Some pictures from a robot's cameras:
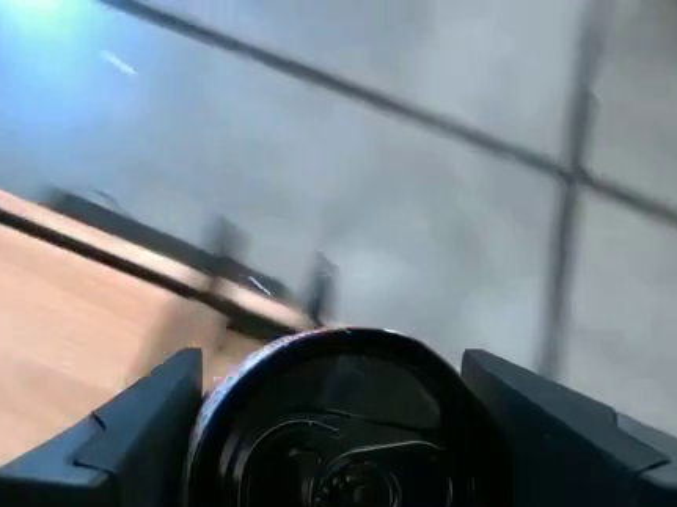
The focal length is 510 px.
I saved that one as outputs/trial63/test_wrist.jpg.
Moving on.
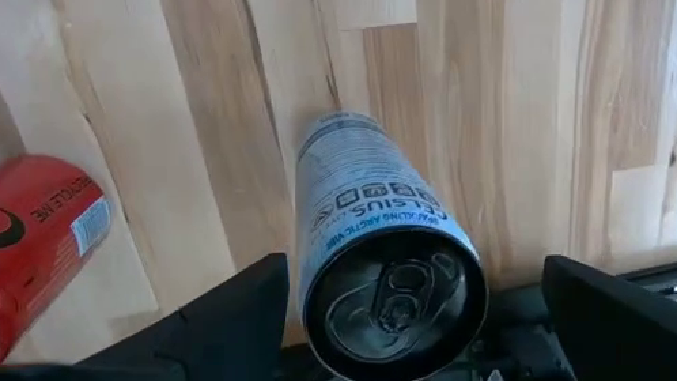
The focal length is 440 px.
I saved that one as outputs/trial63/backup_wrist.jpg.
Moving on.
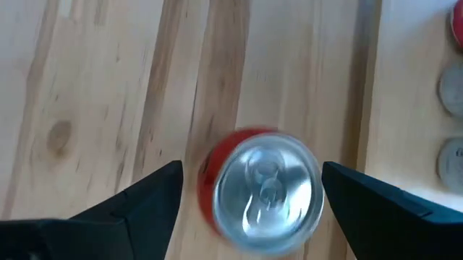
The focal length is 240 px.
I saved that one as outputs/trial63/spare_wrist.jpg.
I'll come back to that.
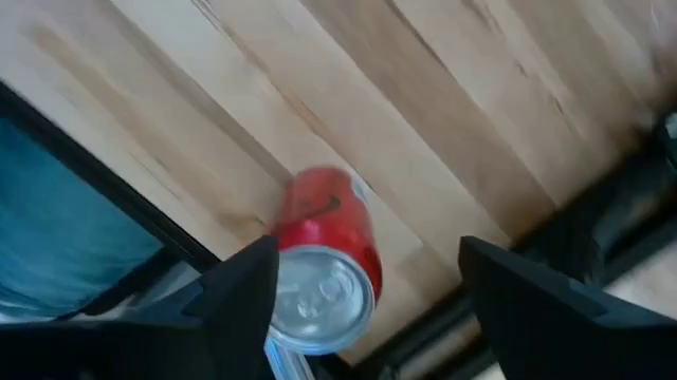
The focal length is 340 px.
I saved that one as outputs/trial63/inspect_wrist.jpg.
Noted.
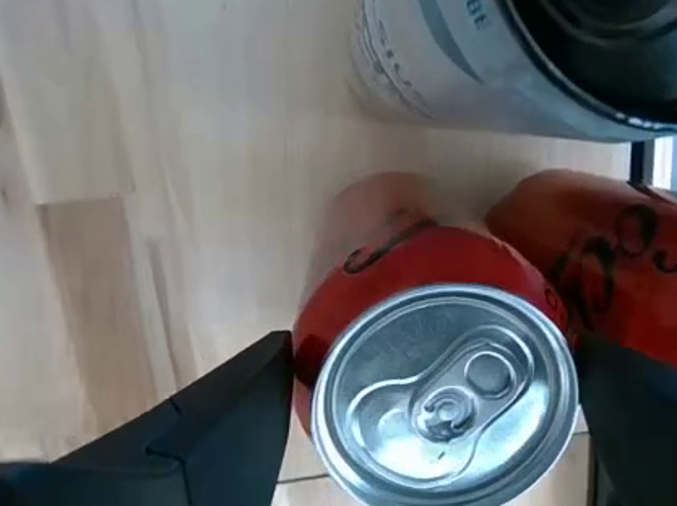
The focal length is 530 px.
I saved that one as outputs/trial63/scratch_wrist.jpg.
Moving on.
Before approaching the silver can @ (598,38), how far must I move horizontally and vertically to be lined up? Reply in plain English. 12mm right and 59mm up in the end effector's frame.
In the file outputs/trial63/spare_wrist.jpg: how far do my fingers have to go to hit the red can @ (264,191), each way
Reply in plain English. 2mm right, 9mm down and 4mm back.
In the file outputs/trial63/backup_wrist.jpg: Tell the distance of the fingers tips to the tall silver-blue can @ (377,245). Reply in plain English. Roughly 17mm.
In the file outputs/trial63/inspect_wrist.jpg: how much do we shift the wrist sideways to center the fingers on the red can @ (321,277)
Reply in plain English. Maybe 21mm left.
